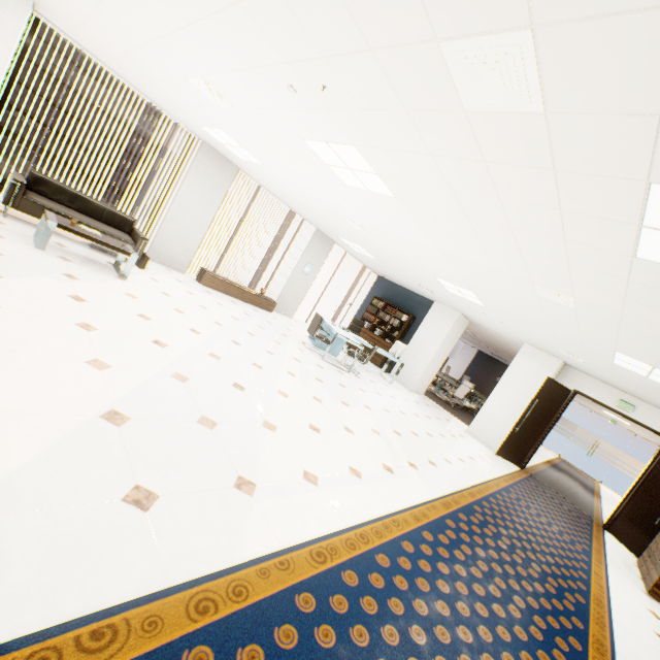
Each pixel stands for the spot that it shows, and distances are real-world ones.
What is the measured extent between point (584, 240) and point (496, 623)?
315 cm

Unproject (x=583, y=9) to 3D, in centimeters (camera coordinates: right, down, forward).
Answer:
(98, -124, 128)

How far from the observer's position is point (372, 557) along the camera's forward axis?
2482mm

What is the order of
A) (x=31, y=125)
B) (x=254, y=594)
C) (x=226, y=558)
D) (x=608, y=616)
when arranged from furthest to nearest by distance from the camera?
(x=31, y=125) → (x=608, y=616) → (x=226, y=558) → (x=254, y=594)

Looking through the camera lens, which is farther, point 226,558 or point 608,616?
point 608,616

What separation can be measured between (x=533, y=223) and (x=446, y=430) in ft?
20.8

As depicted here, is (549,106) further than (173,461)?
No

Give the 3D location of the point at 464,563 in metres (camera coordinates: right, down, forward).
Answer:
(1.26, 2.18, 3.08)

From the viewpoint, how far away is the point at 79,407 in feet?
7.51

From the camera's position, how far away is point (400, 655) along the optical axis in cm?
186

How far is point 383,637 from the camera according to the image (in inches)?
74.9

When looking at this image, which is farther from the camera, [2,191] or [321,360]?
[2,191]

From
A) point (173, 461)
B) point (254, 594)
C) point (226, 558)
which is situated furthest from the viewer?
point (173, 461)

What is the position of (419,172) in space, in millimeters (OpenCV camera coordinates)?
(881, -1553, 3260)

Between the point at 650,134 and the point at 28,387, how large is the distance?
386 cm

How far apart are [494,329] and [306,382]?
6934 millimetres

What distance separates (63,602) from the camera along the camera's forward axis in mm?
1295

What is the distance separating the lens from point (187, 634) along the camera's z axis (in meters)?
1.41

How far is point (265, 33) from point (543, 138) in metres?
2.17

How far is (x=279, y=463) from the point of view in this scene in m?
2.98

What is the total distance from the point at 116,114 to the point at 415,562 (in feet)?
215

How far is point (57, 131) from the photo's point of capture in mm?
45781

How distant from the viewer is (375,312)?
12.5 metres
